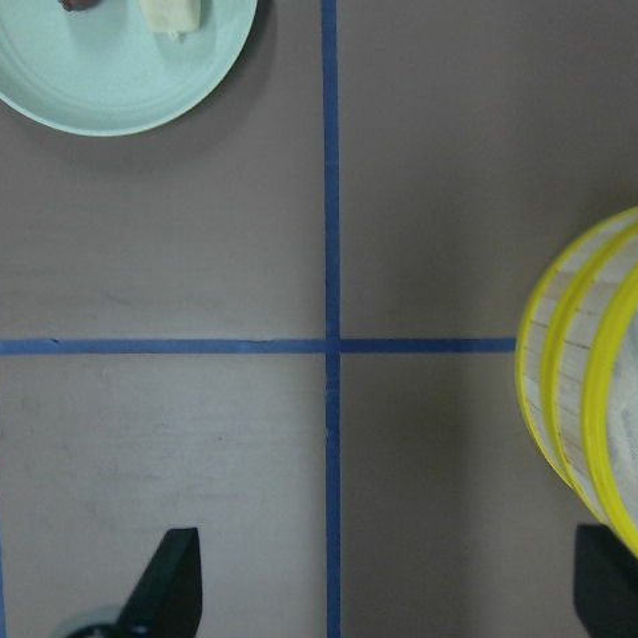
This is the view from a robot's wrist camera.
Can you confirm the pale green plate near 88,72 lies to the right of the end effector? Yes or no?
no
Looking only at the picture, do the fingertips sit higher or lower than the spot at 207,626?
higher
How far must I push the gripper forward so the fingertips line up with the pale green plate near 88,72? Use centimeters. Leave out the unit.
26.3
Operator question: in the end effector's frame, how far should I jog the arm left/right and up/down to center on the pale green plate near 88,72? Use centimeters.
17.5 left, 19.4 up
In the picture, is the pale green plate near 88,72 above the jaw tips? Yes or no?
yes
